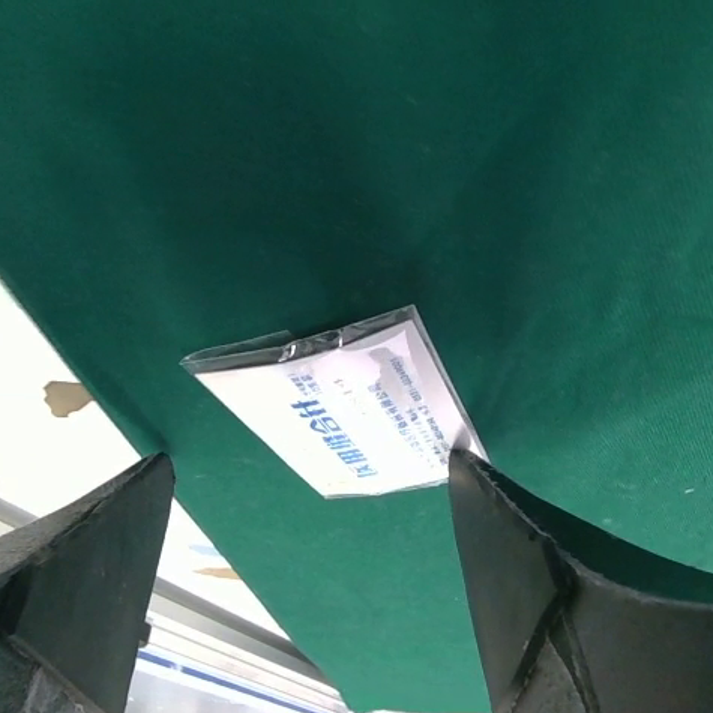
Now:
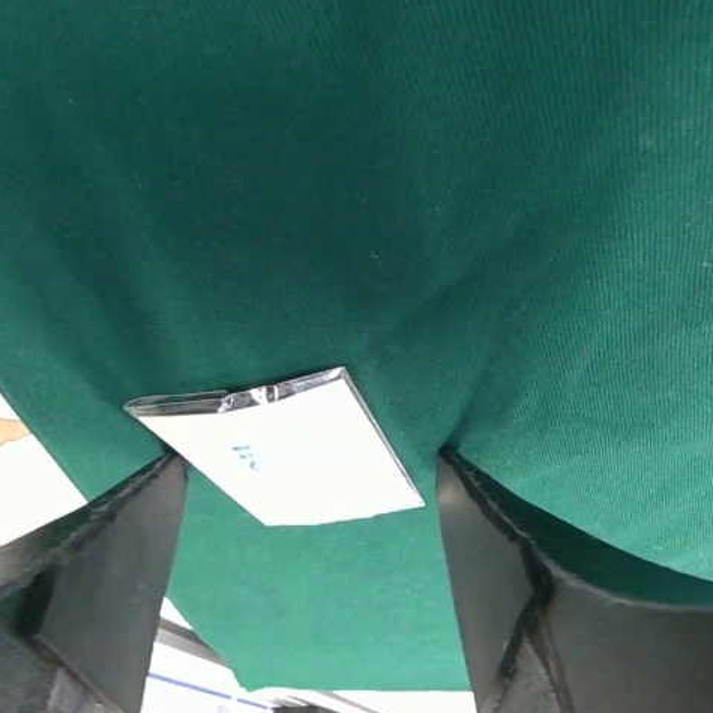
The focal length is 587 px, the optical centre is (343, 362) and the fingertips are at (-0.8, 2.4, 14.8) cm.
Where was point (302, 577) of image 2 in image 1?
[394, 566]
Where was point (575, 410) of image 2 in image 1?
[691, 310]
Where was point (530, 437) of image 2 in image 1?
[638, 356]
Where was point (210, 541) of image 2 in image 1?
[289, 523]
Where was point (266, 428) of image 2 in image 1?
[328, 380]
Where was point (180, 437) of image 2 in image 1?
[236, 395]
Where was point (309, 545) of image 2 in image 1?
[396, 524]
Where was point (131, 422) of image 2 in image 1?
[187, 375]
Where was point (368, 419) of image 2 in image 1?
[435, 366]
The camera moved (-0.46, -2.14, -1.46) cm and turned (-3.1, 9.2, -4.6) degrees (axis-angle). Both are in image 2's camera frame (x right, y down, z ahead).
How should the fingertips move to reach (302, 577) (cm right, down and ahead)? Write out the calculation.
Match in image 1: (394, 566)
Lens distortion: small
With the camera's turn undone = (394, 566) rotated by (3.1, -9.2, 4.6) degrees = (285, 531)
Parallax in y = 531 - 577 = -46 px
Pixels from centre = 531 - 362 = 169 px
Depth = (focal length × move down - pixels from centre × move ahead) / parallax = (587 × (-2.14) - 169 × (-1.46)) / (-46) = (-1256.18 - (-246.74)) / (-46) = -1009.44 / (-46) = 21.9 cm
Right of the camera = (x - centre x) × depth / focal length = (302 - 343) × 21.9 / 587 = -1.5 cm
Down from the camera = (y - centre y) × depth / focal length = (577 - 362) × 21.9 / 587 = 8.0 cm
From the fingertips = (right, down, depth) - fingertips = (-1.5, 8.0, 21.9) - (-0.8, 2.4, 14.8) = (-0.7, 5.6, 7.1) cm
Between the fingers? no
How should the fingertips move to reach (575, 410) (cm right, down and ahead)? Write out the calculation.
Match in image 1: (691, 310)
Lens distortion: small
With the camera's turn undone = (691, 310) rotated by (3.1, -9.2, 4.6) degrees = (579, 306)
Parallax in y = 306 - 410 = -104 px
Pixels from centre = 306 - 362 = -56 px
Depth = (focal length × move down - pixels from centre × move ahead) / parallax = (587 × (-2.14) - (-56) × (-1.46)) / (-104) = (-1256.18 - 81.76) / (-104) = -1337.94 / (-104) = 12.9 cm
Right of the camera = (x - centre x) × depth / focal length = (575 - 343) × 12.9 / 587 = 5.1 cm
Down from the camera = (y - centre y) × depth / focal length = (410 - 362) × 12.9 / 587 = 1.1 cm
From the fingertips = (right, down, depth) - fingertips = (5.1, 1.1, 12.9) - (-0.8, 2.4, 14.8) = (5.9, -1.3, -1.9) cm
Between the fingers? no
